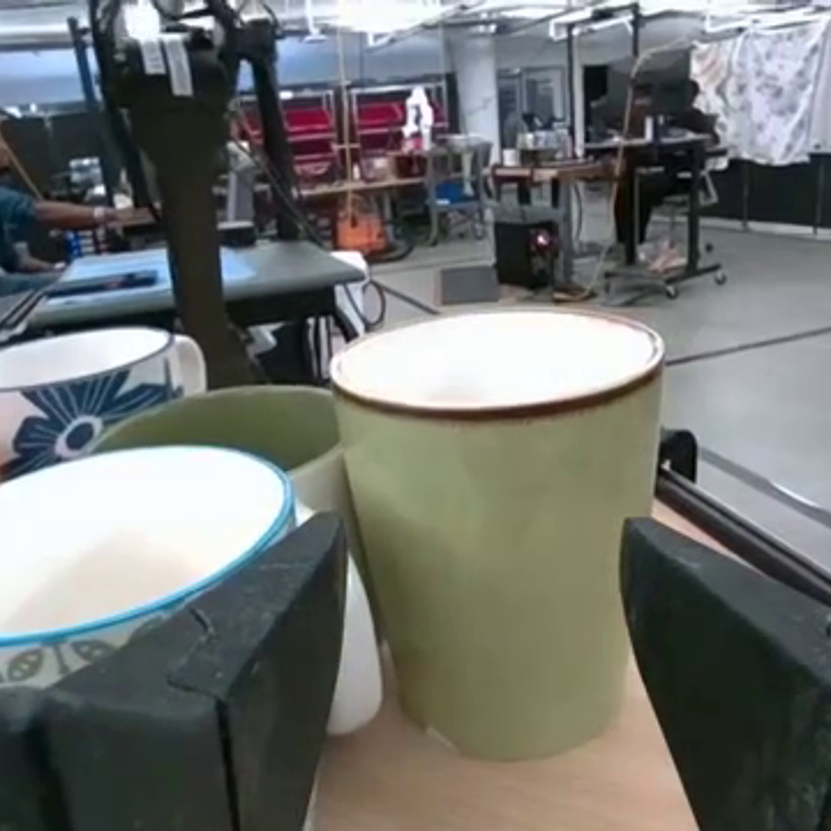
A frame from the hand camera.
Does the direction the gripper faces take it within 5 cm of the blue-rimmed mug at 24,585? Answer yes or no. no
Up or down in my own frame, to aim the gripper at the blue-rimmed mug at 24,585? down
